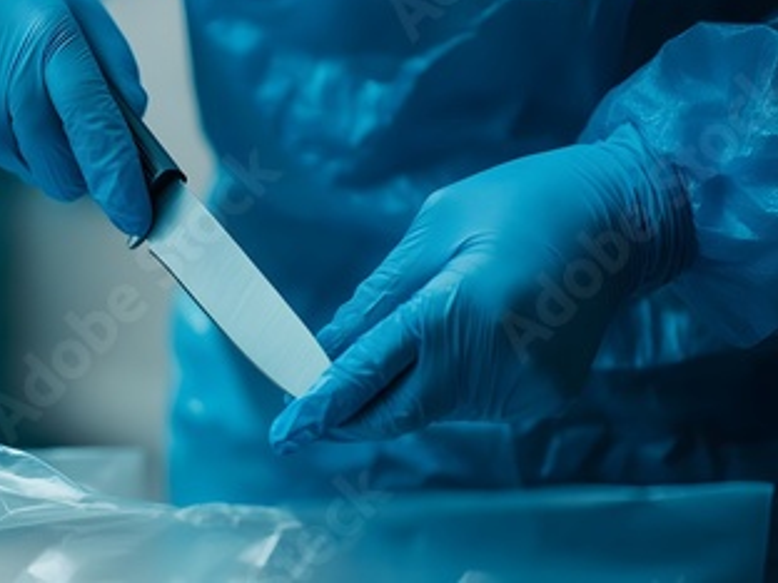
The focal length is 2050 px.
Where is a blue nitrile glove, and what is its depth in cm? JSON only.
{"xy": [497, 292], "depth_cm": 80.9}
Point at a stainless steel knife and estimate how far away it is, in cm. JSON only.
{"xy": [223, 272], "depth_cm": 82.7}
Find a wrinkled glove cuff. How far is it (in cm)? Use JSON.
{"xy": [652, 213], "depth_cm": 84.8}
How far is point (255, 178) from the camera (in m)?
0.946
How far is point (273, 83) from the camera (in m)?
0.929
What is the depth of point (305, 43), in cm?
91.9
